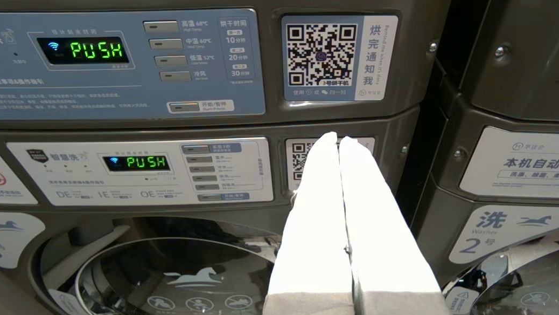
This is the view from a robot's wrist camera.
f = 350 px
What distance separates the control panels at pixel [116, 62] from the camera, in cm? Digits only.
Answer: 32.2
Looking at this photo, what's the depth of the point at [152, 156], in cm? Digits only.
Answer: 39.8
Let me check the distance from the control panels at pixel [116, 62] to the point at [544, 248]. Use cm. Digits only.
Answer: 63.2
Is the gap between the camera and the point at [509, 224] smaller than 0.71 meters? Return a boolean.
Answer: true
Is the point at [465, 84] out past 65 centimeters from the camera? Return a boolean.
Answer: false
